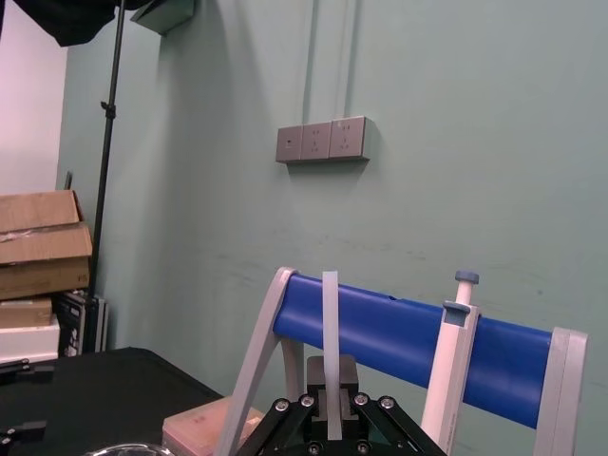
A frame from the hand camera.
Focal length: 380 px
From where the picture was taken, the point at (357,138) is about 32in away.
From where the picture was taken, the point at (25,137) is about 86in away.
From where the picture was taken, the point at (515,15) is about 25in away.
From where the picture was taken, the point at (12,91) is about 84in away.
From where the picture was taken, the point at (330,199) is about 35in away.
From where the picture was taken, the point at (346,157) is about 33in away.
